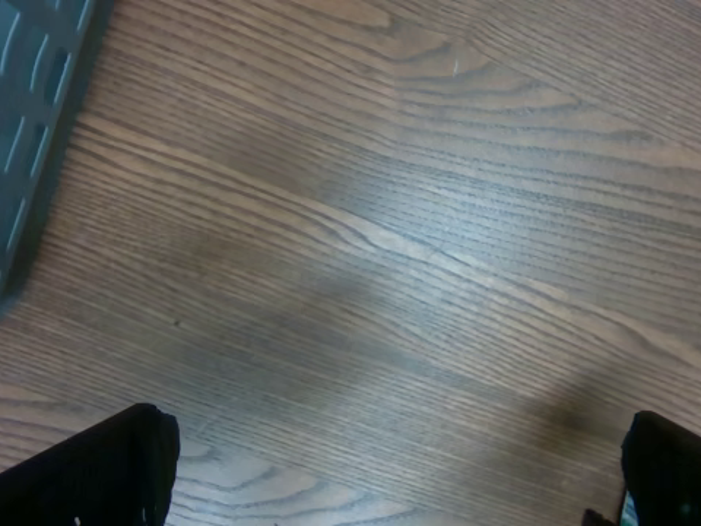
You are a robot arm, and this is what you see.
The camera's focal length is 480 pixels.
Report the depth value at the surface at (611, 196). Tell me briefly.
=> The depth at the surface at (611, 196) is 296 mm.
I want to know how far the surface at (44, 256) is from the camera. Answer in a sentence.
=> The surface at (44, 256) has a depth from the camera of 286 mm.
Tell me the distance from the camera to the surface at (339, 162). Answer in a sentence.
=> Measured from the camera, the surface at (339, 162) is 289 mm away.
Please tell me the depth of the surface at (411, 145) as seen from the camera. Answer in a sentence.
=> Relative to the camera, the surface at (411, 145) sits at a depth of 290 mm.
